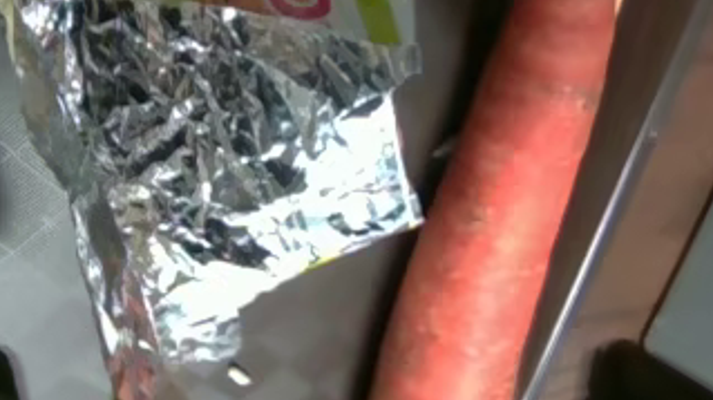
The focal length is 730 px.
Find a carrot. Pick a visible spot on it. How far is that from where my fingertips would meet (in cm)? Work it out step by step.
Where the fingertips would meet: pixel (296, 381), depth ≈ 9.5 cm
Carrot: pixel (441, 398), depth ≈ 13.8 cm
Forward = object depth - fingertip depth = 13.8 - 9.5 = 4.3 cm
Right of the fingertips ≈ 2.7 cm
Down from the fingertips ≈ 1.9 cm
Distance = √(forward² + right² + down²) = √(4.3² + 2.7² + 1.9²) = 5.4 cm
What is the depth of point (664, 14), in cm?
13.1
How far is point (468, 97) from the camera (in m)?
0.13
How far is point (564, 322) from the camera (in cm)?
16.2
